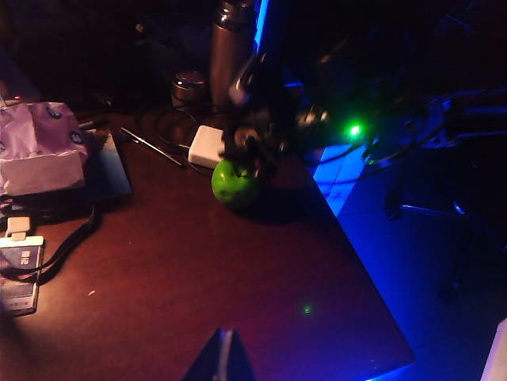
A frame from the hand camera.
1. Say how far the tool tip is from the apple at column 235, row 185. Use centimeters.
~43.9 centimeters
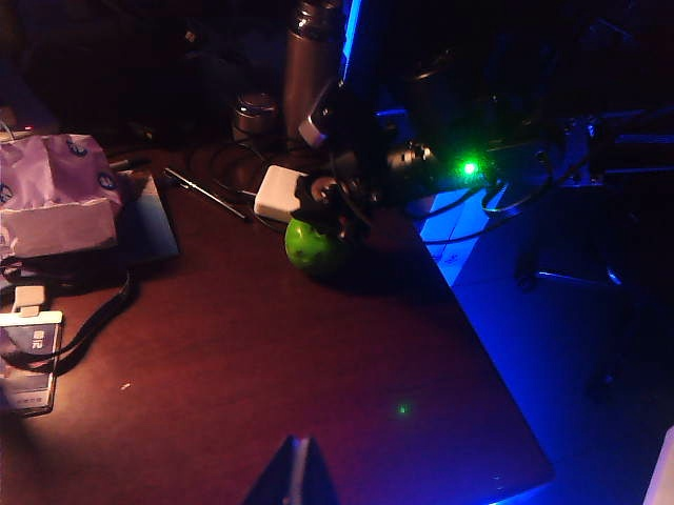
2. Say how far the tool tip is from the shiny green apple at column 313, row 249. Use centimeters.
~44.0 centimeters
